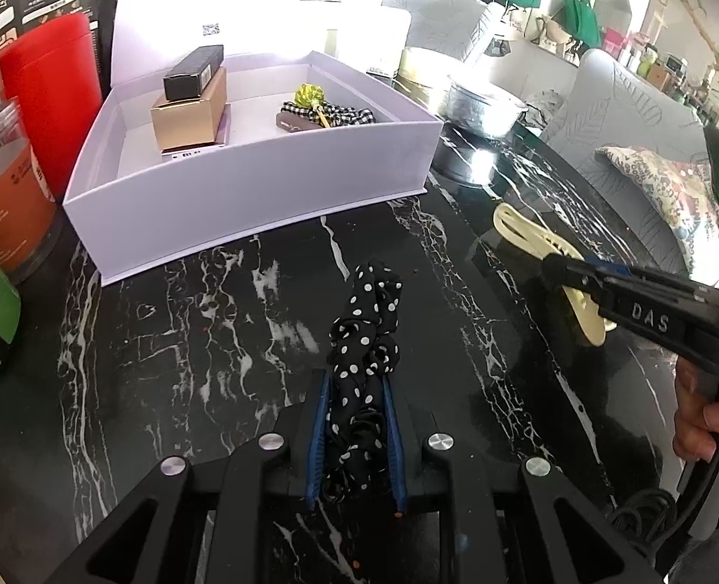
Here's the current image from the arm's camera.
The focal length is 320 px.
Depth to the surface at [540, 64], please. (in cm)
approx. 155.0 cm
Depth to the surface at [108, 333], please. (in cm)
approx. 12.6 cm
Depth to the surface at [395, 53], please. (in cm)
approx. 39.3 cm
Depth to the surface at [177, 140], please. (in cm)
approx. 18.8 cm
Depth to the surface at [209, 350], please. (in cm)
approx. 13.3 cm
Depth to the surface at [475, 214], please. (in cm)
approx. 22.3 cm
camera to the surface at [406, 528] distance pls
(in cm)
approx. 10.0 cm
